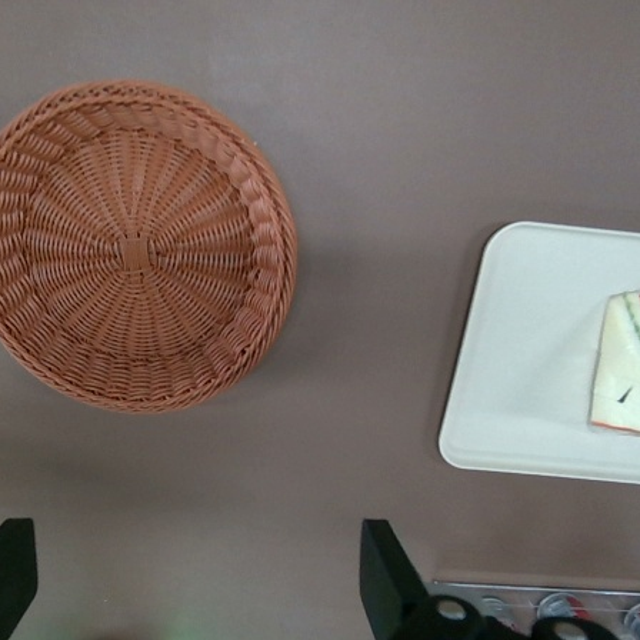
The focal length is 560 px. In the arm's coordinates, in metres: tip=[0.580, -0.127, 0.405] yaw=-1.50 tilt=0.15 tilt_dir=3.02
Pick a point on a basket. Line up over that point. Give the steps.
Basket: at (133, 239)
Spot straight below the gripper: (239, 281)
Error right in the image ≈ -0.098 m
Error up in the image ≈ 0.042 m
Image right, in the arm's axes = (cos(yaw), sin(yaw)) = (cos(-1.50), sin(-1.50)) = (0.071, -0.997)
Image up, in the arm's axes = (-sin(yaw), cos(yaw)) = (0.997, 0.071)
Move = error right × image right + error up × image up = -0.098 × (0.071, -0.997) + 0.042 × (0.997, 0.071) = (0.035, 0.101) m
Target = tip + move = (0.580, -0.127) + (0.035, 0.101) = (0.615, -0.026) m
Distance to move = √(0.035² + 0.101²) = 0.107 m
Lined up before moving (within 0.02 m)? 0.107 ≥ 0.02, so no
